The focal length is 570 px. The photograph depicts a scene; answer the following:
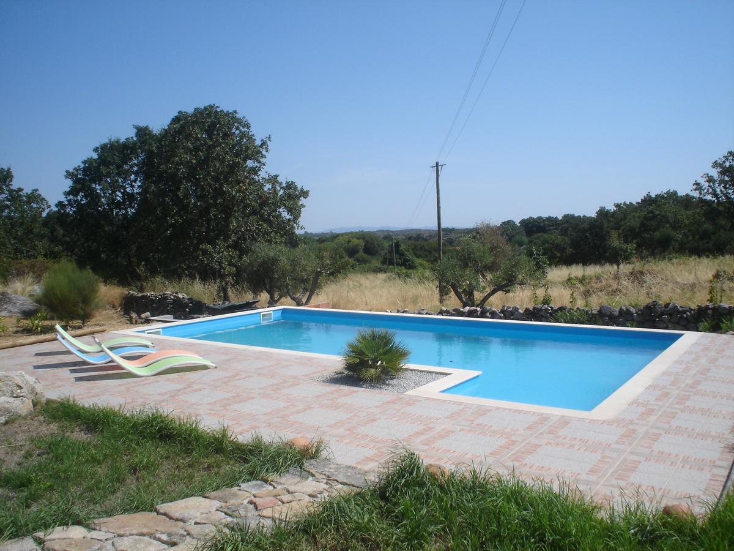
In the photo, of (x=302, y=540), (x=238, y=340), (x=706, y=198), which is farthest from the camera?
(x=706, y=198)

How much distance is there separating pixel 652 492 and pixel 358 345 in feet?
14.5

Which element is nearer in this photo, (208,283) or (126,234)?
(208,283)

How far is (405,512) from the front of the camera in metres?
3.34

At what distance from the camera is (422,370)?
796 cm

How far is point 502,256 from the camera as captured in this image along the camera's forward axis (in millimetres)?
16328

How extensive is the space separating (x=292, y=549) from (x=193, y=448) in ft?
6.69

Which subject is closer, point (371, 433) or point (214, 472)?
point (214, 472)

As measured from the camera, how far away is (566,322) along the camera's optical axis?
480 inches

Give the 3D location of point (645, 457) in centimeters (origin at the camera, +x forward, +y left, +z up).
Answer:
(450, -221, -145)

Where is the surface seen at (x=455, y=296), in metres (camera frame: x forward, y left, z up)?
(17.25, -2.69, -0.64)

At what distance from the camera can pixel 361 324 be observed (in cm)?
1411

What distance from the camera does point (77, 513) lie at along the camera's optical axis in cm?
341

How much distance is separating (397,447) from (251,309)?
37.7 ft

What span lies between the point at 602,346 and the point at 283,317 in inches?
325

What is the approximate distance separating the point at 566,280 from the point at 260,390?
49.5 feet

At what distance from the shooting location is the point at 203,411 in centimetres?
606

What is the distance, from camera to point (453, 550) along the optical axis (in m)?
3.00

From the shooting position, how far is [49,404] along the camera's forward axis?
616 cm

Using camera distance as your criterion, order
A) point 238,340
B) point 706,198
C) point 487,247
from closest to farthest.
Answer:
point 238,340
point 487,247
point 706,198

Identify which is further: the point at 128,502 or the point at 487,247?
the point at 487,247

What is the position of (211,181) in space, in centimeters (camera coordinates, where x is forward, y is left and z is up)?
(1867, 511, 309)

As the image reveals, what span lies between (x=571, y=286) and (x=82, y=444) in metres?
12.7
